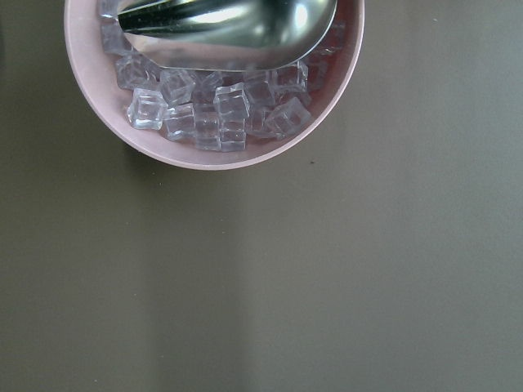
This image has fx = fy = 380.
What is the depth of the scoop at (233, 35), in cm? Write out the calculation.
True span ≈ 13.8 cm
Edges: (125, 35), (324, 35)
Span in pixels = 324 - 125 = 199 px
Distance from the camera = focal length × true span / span in pixels = 380 × 13.8 / 199 = 26.4 cm
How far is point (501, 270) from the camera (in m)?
0.337
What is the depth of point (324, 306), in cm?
34.8
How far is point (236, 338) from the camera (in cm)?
35.6
